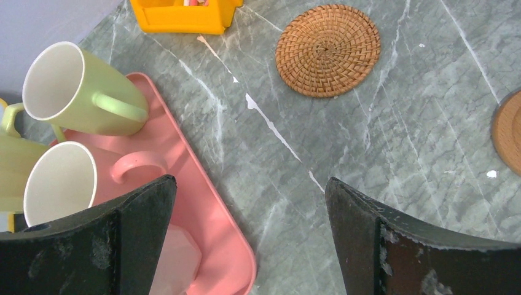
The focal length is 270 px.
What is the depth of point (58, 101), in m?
0.281
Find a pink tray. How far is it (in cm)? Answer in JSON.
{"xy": [201, 215], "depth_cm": 28.3}
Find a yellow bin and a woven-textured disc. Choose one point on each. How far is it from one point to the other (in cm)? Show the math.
Yellow bin: pixel (163, 16), depth ≈ 31.3 cm
Woven-textured disc: pixel (328, 45), depth ≈ 27.8 cm
Gap in the image plane ≈ 19.2 cm
Depth gap = 31.3 - 27.8 = 3.5 cm
Straight-line distance = sqrt(gap in the image plane^2 + depth gap^2) = sqrt(19.2^2 + 3.5^2) = 19.5 cm
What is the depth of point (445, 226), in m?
0.217
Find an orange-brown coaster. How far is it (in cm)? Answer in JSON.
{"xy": [507, 120], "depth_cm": 21.3}
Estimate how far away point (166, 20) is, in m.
0.314
